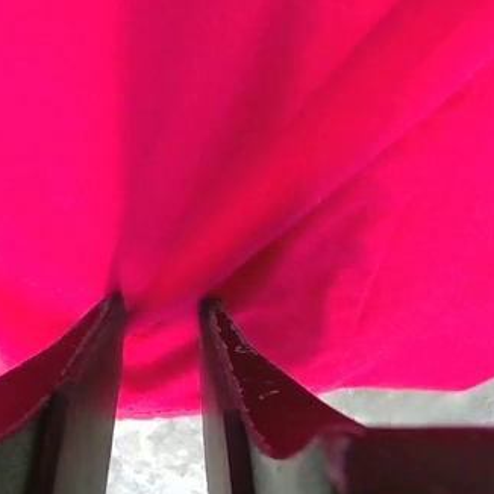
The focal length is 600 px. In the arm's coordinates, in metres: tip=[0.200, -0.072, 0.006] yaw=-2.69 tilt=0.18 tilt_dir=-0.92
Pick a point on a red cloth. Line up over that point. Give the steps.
Red cloth: at (361, 106)
Where the gripper would land: (159, 313)
Gap right in the image ≈ 0.039 m
Gap up in the image ≈ 0.058 m
Image right, in the arm's axes = (cos(yaw), sin(yaw)) = (cos(-2.69), sin(-2.69)) = (-0.900, -0.436)
Image up, in the arm's axes = (-sin(yaw), cos(yaw)) = (0.436, -0.900)
Move = gap right · image right + gap up · image up = 0.039 · (-0.900, -0.436) + 0.058 · (0.436, -0.900) = (-0.010, -0.069) m
Target = tip + move = (0.200, -0.072) + (-0.010, -0.069) = (0.190, -0.141) m
Distance to move = √((-0.010)² + (-0.069)²) = 0.070 m
Already lined up (within 0.02 m)? 0.070 ≥ 0.02, so no
